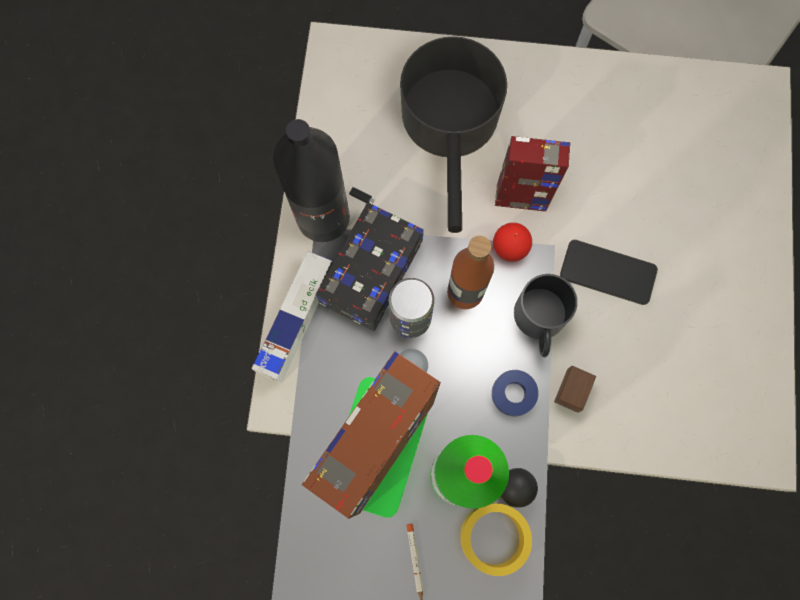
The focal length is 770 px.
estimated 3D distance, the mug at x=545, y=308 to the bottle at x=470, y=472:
1.4 feet
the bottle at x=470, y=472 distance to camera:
2.8 feet
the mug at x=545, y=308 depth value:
4.0 feet
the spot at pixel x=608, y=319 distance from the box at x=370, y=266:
1.3 feet
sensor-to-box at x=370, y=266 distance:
3.9 feet
